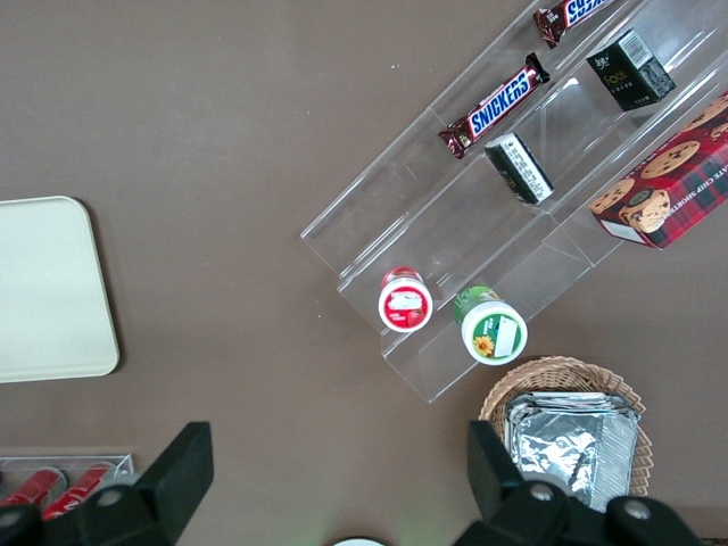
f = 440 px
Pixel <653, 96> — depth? Roughly 42.3 centimetres.
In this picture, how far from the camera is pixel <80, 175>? 59.9 centimetres or so.
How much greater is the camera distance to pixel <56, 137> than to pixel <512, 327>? My estimate is 20.9 centimetres.
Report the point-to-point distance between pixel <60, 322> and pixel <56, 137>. My estimate is 26.5 centimetres.
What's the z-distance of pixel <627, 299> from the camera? Estimated at 60.9 centimetres.
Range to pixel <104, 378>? Close to 66.1 centimetres.
